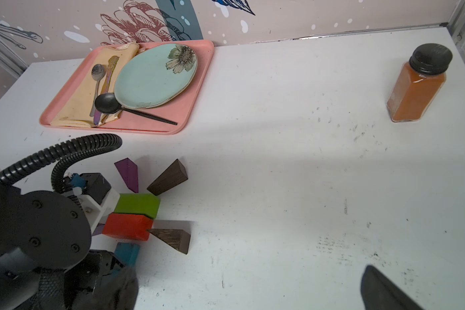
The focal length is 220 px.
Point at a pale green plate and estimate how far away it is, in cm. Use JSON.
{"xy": [156, 74], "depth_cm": 52.7}
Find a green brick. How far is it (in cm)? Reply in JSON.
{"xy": [135, 203], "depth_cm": 34.2}
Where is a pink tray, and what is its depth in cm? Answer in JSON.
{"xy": [174, 111], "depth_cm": 46.4}
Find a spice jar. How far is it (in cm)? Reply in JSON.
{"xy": [422, 76], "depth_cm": 29.0}
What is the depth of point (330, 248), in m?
0.291
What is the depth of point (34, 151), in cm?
48.7
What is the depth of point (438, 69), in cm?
27.7
